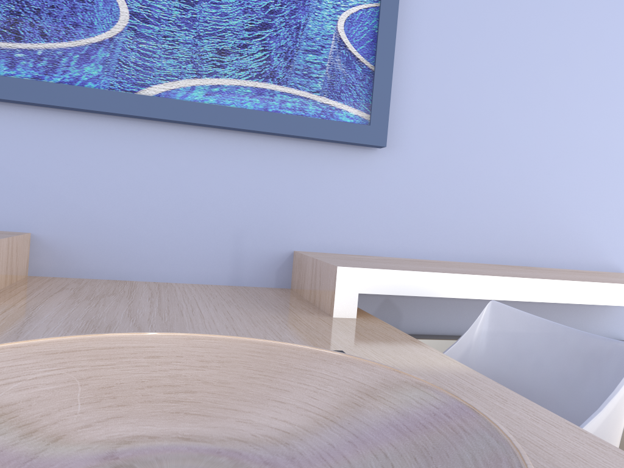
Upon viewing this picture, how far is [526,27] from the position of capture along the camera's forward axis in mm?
1899

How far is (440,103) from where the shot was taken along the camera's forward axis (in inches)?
72.0

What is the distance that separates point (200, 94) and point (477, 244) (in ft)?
3.47

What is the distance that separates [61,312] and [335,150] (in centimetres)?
98

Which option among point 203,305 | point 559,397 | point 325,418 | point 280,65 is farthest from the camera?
point 280,65

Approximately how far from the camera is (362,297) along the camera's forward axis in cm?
179

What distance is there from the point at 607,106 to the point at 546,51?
33 centimetres

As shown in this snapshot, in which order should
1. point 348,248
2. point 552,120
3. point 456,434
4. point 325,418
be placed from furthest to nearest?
point 552,120, point 348,248, point 325,418, point 456,434

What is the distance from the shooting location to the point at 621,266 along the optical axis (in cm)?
206

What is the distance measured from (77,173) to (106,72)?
298mm

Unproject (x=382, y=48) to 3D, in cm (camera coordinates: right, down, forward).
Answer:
(22, -58, 169)

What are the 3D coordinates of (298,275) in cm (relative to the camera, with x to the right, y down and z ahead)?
(-4, 12, 164)

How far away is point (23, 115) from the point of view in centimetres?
151

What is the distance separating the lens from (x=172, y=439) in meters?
0.50

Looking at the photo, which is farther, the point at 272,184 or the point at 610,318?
the point at 610,318

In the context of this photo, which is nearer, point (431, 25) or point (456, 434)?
point (456, 434)

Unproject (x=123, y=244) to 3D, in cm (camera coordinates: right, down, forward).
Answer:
(-56, 3, 159)

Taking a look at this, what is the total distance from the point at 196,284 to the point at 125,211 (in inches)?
11.8

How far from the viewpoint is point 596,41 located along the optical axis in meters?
1.98

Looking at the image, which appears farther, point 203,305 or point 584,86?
point 584,86

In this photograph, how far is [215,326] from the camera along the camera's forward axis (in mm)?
1078

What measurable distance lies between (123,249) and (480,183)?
120cm

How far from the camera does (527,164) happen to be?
6.32 feet
